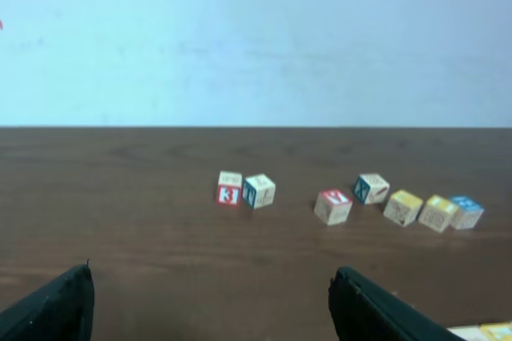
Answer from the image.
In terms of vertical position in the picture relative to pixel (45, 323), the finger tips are further up.
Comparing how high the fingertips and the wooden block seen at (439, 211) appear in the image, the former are lower.
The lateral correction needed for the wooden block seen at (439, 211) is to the right.
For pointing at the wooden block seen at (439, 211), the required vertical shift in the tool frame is down.
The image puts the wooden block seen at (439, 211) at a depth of 40 cm.
